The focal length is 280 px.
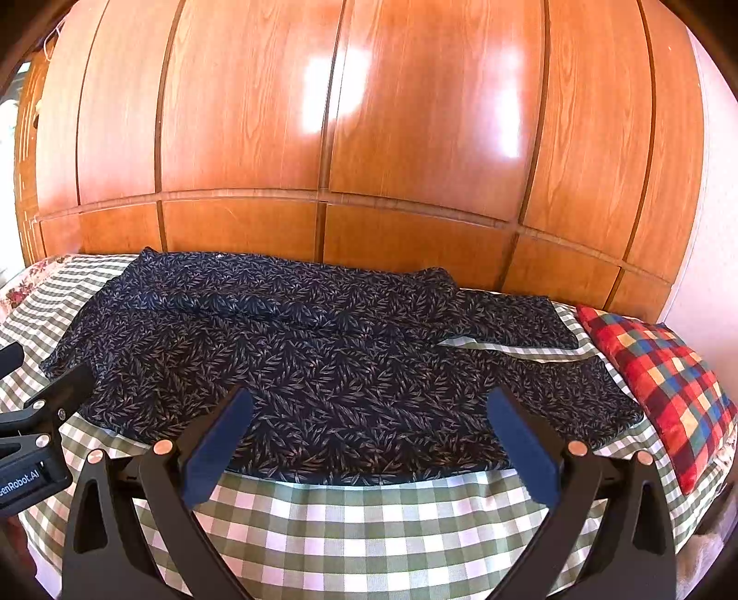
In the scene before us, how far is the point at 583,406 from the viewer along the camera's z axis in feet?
0.907

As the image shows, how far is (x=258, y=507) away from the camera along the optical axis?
0.165m

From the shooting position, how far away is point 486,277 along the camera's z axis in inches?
22.60

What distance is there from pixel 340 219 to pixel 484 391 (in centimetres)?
39.7

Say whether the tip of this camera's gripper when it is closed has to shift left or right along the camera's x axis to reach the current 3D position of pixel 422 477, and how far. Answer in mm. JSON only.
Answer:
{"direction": "right", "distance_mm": 42}

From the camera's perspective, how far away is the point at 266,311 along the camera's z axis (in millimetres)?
348

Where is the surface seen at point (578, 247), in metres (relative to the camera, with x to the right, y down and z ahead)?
(0.490, -0.146, 0.517)

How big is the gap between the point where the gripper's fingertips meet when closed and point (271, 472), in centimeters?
12.6

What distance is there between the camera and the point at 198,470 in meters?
0.063

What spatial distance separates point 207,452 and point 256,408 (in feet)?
0.602

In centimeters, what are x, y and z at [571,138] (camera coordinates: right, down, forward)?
(42.6, -35.6, 39.5)

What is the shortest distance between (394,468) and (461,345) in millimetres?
214

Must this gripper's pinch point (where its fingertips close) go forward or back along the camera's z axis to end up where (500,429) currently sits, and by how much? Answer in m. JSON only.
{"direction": "back", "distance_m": 0.037}

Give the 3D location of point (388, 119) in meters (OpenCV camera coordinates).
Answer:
(0.040, -0.340, 0.427)

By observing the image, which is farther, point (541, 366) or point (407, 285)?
point (407, 285)

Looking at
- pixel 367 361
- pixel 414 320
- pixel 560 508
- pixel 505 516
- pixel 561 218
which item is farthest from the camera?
pixel 561 218

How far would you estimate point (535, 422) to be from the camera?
0.254ft

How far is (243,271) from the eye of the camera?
0.456 metres

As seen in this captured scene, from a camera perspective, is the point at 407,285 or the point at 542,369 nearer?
the point at 542,369

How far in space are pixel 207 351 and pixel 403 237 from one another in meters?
0.405

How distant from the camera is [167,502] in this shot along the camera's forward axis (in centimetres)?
4.3

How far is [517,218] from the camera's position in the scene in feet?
1.655

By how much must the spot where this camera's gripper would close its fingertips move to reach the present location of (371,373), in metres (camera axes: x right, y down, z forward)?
(0.005, 0.030, 0.171)

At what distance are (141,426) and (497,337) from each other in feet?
1.445

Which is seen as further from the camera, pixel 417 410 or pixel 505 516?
pixel 417 410

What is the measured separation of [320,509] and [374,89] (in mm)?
586

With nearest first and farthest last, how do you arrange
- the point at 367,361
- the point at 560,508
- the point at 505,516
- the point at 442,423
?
the point at 560,508, the point at 505,516, the point at 442,423, the point at 367,361
